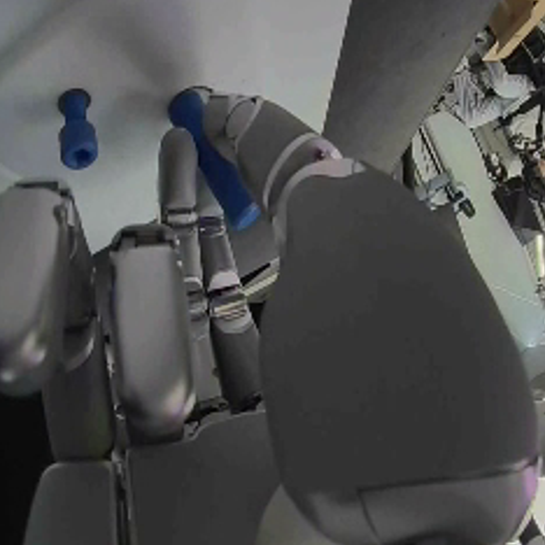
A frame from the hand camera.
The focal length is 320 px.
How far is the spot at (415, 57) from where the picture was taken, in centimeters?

It's 19.3 centimetres away.

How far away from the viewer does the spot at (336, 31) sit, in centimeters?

Estimated at 13.3 centimetres.

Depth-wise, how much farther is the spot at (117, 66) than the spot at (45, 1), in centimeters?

About 2.8 centimetres.

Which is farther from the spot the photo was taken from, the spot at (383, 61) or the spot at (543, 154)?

The spot at (543, 154) is the farther one.

